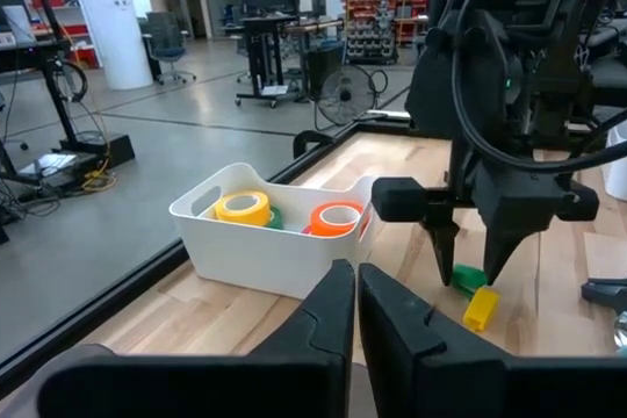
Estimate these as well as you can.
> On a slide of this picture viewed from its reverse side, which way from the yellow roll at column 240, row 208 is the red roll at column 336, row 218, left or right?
Left.
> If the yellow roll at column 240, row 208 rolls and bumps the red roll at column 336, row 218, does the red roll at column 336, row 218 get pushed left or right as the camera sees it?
Right.
